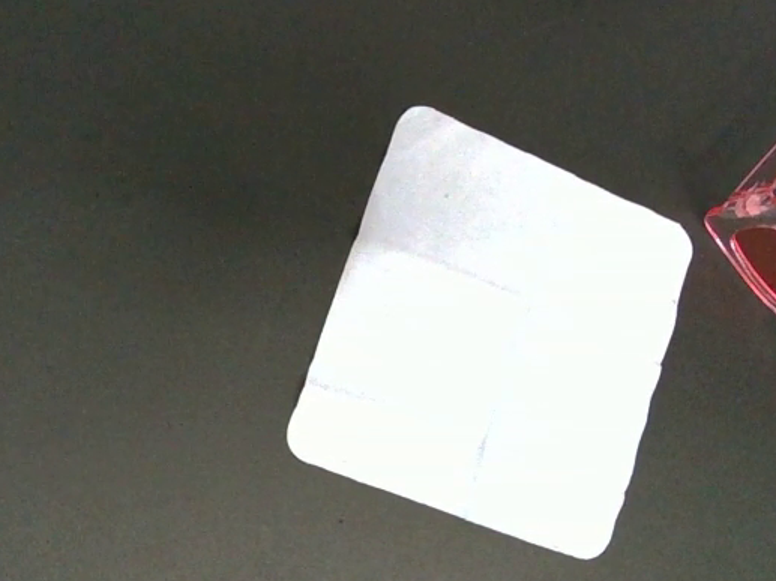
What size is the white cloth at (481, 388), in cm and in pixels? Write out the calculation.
Actual size ≈ 13.7 cm
Edge pixels: (439, 508), (560, 170)
Apparent size = sqrt((560 - 439)^2 + (508 - 170)^2) = 359 px
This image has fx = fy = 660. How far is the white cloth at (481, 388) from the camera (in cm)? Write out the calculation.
Depth = focal length * actual size / apparent size = 660 * 13.7 / 359 = 25.2 cm
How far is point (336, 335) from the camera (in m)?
0.23
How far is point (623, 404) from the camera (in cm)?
25.6
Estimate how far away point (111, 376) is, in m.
0.22
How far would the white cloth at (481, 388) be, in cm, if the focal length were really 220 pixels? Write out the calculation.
Depth = focal length * actual size / apparent size = 220 * 13.7 / 359 = 8.4 cm
